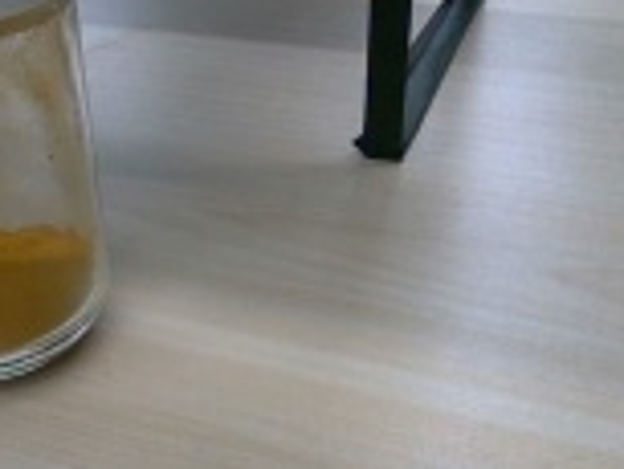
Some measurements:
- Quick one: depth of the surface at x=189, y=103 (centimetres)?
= 41.1
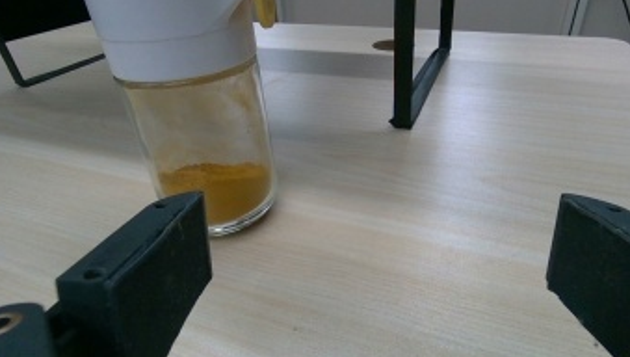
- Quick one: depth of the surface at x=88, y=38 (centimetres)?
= 70.5
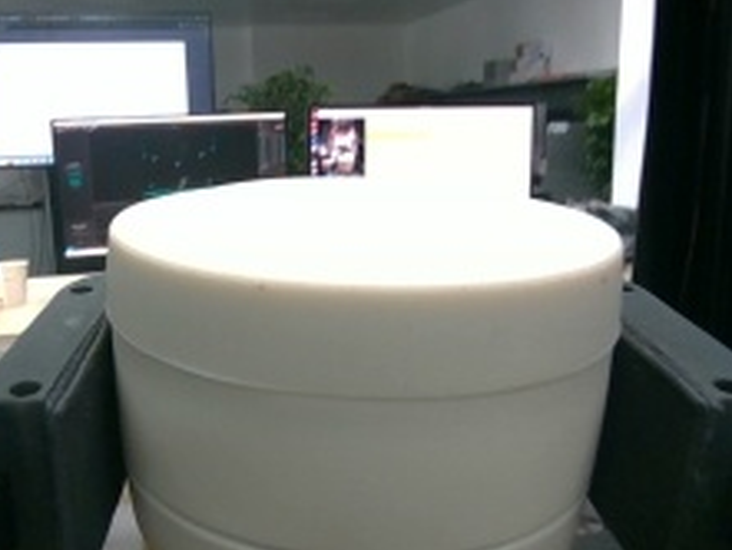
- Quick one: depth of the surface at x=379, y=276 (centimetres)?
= 6.3
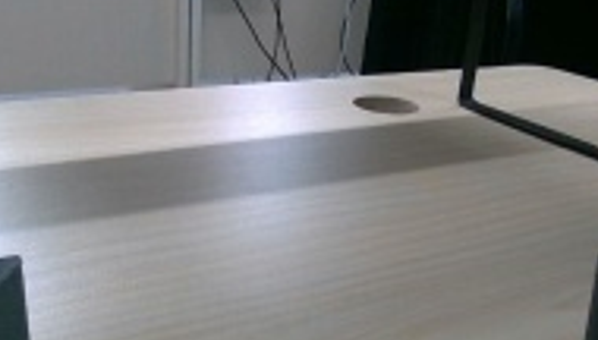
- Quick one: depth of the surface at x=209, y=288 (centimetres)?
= 29.7
